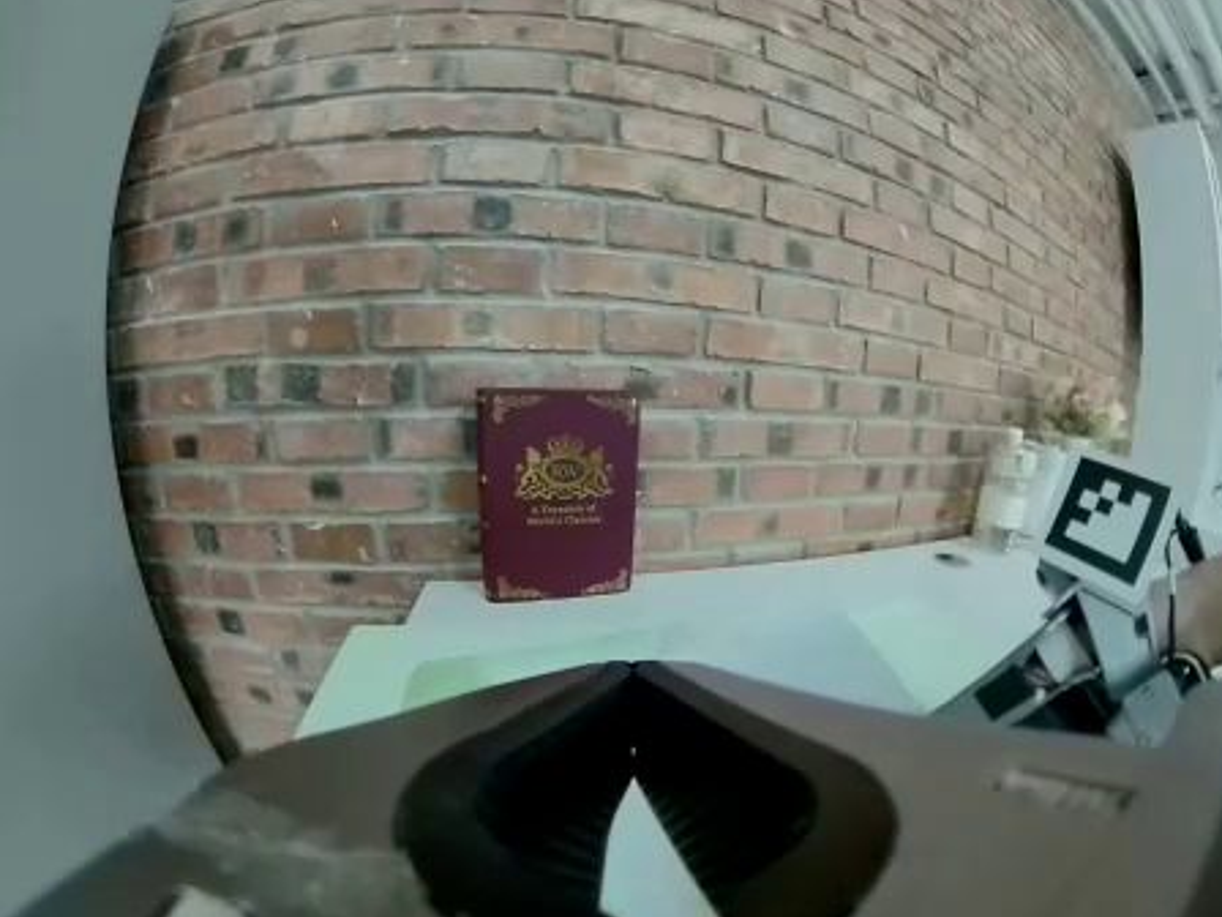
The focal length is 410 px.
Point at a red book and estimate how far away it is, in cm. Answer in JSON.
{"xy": [557, 454], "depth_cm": 39.6}
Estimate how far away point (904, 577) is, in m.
0.47
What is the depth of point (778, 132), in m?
0.42
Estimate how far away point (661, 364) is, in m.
0.45
